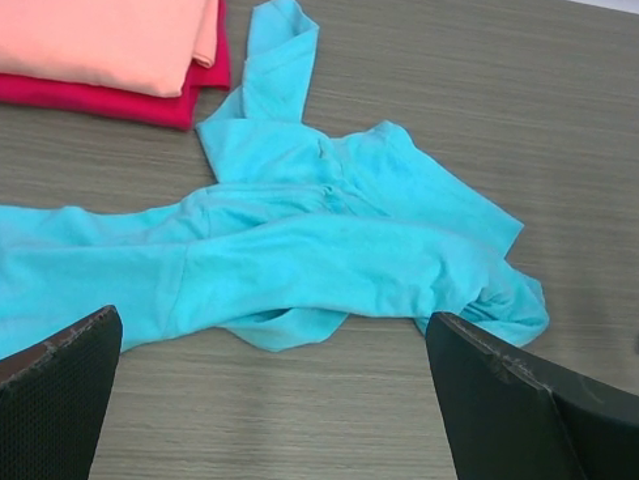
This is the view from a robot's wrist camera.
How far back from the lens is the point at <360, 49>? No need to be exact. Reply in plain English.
The z-distance from the camera to the point at <360, 49> is 52 cm.
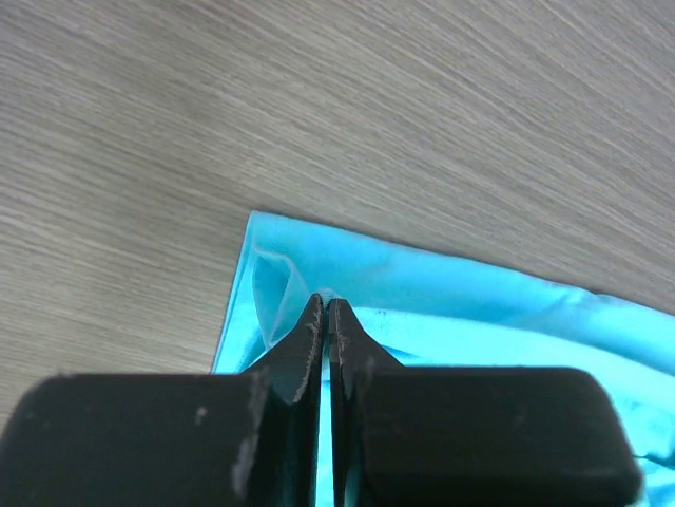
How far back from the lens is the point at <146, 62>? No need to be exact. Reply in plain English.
The z-distance from the camera to the point at <146, 62> is 19 cm.
